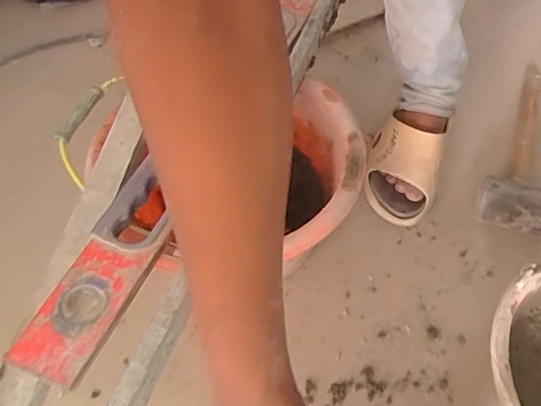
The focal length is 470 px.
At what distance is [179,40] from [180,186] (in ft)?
0.238

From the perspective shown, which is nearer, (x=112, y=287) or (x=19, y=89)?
(x=112, y=287)

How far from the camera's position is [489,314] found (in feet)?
1.892

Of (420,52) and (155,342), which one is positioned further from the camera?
(420,52)

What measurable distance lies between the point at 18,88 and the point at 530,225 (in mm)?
867

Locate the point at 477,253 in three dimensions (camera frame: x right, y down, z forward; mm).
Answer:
(290, 71, 620)

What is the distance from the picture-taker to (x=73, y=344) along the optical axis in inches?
15.83

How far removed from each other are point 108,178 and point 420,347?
16.06 inches

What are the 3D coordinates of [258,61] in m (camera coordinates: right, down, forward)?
(-0.005, -0.077, 0.257)

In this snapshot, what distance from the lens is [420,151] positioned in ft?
2.092

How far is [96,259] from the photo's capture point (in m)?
0.432

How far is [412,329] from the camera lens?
1.917ft

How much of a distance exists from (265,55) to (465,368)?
47.3 cm

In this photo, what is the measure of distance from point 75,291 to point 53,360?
54 mm

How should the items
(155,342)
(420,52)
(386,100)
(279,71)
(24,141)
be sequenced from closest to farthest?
(279,71) < (155,342) < (420,52) < (386,100) < (24,141)

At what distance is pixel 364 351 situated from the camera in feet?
1.901

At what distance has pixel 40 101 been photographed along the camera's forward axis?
0.902 metres

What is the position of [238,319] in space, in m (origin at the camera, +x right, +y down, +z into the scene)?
(-0.015, 0.060, 0.251)

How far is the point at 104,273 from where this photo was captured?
1.409ft

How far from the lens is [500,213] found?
0.590 m

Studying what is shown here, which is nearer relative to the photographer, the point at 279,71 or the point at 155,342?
the point at 279,71

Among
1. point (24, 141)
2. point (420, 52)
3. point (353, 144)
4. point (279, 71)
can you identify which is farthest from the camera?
point (24, 141)

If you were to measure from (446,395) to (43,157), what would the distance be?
0.747 meters
